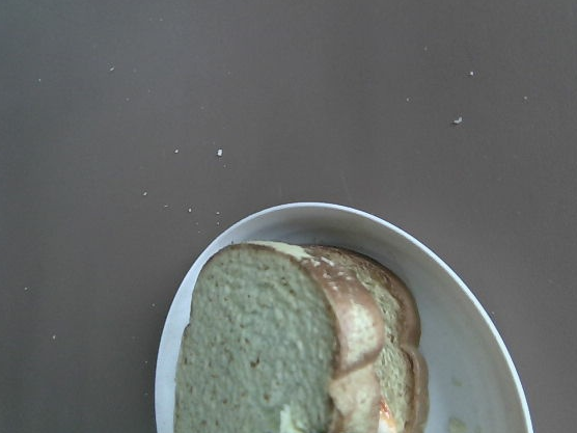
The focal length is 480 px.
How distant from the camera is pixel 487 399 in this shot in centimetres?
19.4

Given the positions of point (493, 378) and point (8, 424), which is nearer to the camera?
point (493, 378)

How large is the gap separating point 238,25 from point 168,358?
20.5cm

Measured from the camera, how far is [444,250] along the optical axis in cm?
21.6

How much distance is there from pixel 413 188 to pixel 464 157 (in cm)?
2.7

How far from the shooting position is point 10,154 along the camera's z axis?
0.443 metres

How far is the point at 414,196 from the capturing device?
22.5 centimetres

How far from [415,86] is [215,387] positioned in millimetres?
161

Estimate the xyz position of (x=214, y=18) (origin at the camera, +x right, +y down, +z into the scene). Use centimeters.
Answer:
(-4.8, -12.9, 30.9)

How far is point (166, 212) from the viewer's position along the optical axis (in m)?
0.319

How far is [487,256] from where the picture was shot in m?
0.206

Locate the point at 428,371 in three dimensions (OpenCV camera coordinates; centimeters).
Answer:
(6.2, 6.8, 21.4)

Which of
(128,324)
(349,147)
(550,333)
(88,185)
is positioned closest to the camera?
(550,333)

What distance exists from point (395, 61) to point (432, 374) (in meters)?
0.148

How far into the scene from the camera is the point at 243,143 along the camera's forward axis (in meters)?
0.286

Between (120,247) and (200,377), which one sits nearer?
(200,377)

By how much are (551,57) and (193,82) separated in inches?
8.26

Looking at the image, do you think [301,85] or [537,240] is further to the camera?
[301,85]

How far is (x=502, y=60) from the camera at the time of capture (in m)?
0.207

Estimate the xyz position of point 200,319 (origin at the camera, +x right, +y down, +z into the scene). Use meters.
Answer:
(-0.031, 0.036, 0.171)

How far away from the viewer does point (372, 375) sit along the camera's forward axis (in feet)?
0.475

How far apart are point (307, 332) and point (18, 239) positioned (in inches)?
14.67

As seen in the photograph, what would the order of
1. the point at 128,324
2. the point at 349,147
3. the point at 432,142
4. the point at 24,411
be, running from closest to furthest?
the point at 432,142 < the point at 349,147 < the point at 128,324 < the point at 24,411
